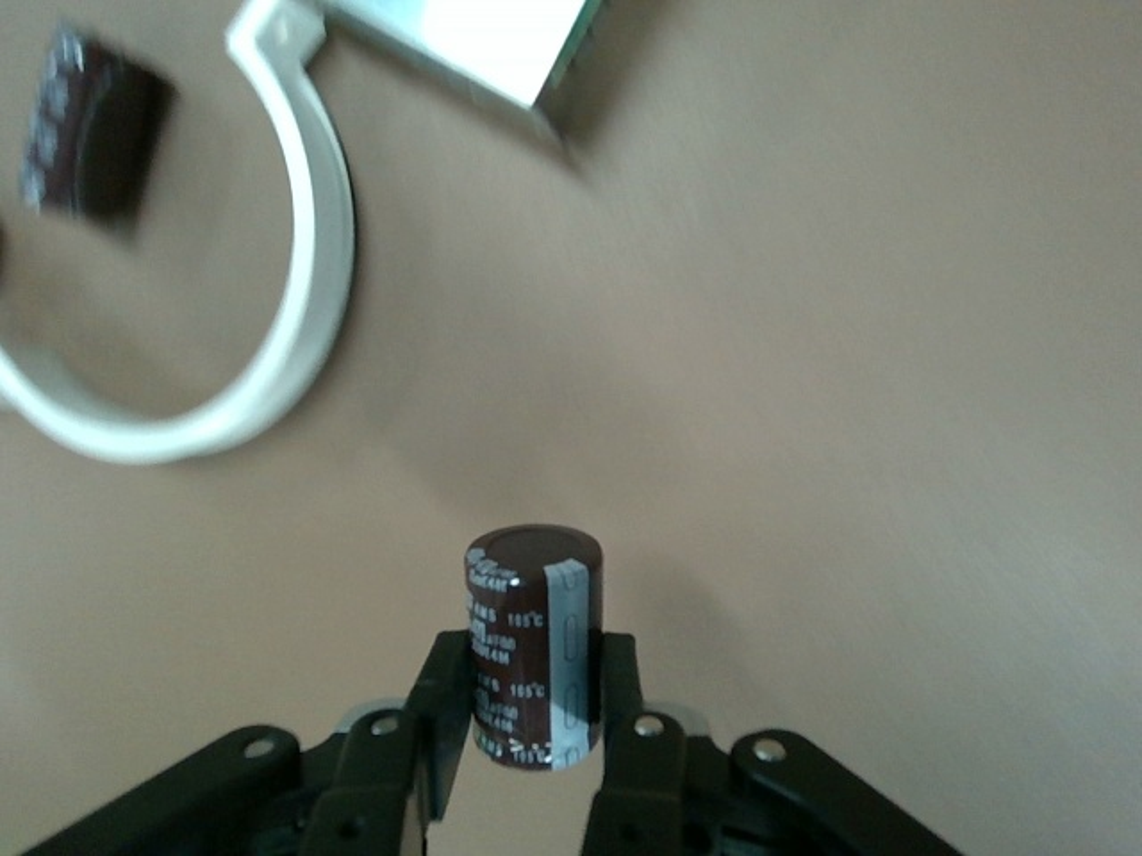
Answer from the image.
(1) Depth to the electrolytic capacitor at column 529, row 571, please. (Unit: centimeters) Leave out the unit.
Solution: 14.2
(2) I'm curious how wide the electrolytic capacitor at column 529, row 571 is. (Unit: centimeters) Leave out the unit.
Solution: 2.5
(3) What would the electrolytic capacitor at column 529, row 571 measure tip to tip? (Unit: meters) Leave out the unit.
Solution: 0.052
